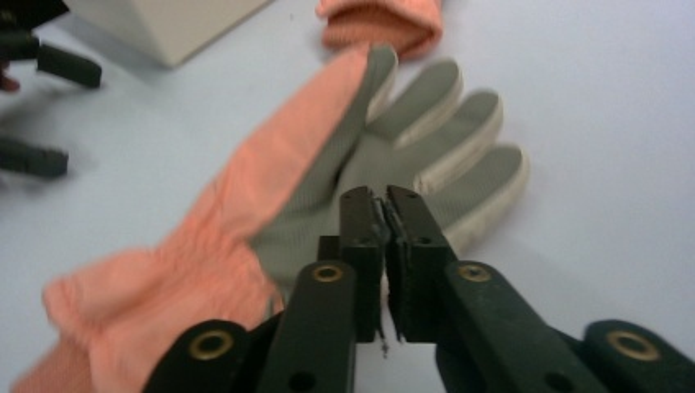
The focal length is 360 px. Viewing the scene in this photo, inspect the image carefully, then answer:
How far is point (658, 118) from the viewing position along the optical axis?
0.191 metres

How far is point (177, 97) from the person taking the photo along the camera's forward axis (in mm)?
268

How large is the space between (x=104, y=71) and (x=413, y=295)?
0.345 meters

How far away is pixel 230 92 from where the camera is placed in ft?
0.857

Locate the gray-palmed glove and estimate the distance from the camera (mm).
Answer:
(328, 174), 185 mm

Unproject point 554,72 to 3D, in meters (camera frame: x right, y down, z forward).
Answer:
(0.130, -0.077, 0.222)

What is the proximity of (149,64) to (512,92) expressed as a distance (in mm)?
284

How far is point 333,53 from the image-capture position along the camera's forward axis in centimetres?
26.8

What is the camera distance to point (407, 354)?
148mm

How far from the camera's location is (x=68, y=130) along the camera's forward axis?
0.873ft

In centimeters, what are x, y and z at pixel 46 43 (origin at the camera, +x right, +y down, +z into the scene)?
(-22.5, -11.5, 26.6)

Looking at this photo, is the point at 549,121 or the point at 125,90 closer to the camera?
the point at 549,121

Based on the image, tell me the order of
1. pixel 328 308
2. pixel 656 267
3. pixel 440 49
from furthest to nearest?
1. pixel 440 49
2. pixel 656 267
3. pixel 328 308

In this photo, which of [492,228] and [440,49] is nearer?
[492,228]

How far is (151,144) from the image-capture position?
243 millimetres

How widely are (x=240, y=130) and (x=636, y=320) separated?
0.752 feet

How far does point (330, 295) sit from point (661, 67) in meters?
0.257

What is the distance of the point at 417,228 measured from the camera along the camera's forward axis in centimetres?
8.4
